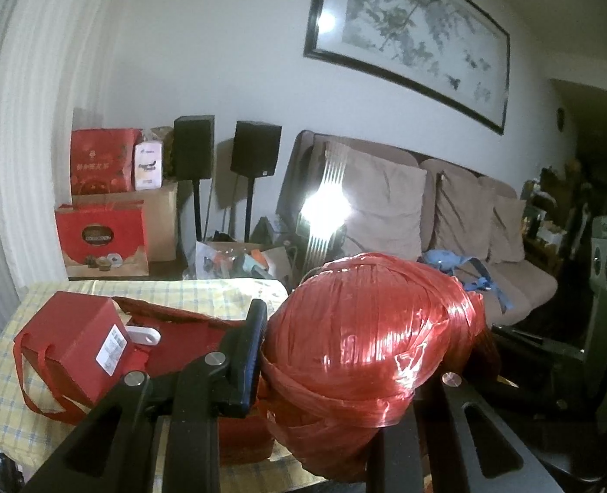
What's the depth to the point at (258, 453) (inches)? 9.6 in
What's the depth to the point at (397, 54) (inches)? 44.8 in
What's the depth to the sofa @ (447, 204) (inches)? 50.0 in
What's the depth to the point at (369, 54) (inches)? 43.5 in
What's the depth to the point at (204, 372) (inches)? 2.9 in
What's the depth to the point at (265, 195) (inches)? 49.9 in
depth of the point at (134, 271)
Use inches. 29.8 in
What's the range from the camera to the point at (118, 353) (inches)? 10.6 in
